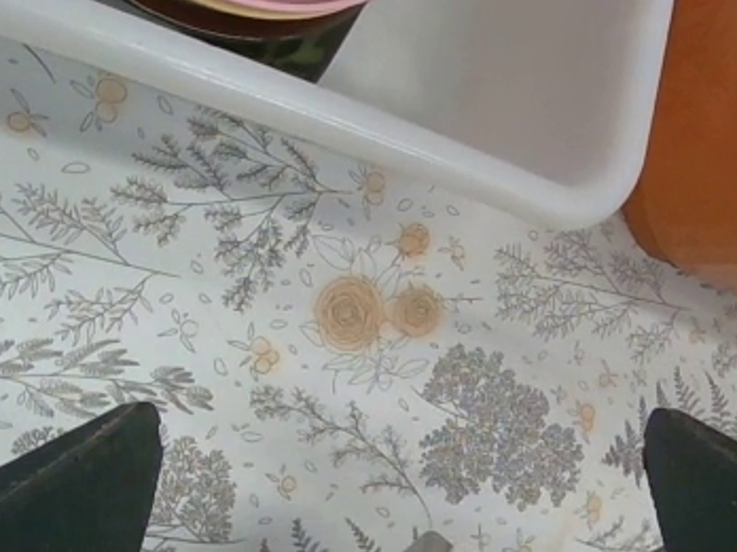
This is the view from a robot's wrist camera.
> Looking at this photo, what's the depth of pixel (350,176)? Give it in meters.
0.440 m
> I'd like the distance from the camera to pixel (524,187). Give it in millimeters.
334 mm
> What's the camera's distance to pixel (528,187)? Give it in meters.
0.335 m
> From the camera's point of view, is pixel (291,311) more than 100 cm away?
no
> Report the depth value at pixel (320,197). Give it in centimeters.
43.2 cm
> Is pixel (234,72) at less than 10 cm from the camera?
no
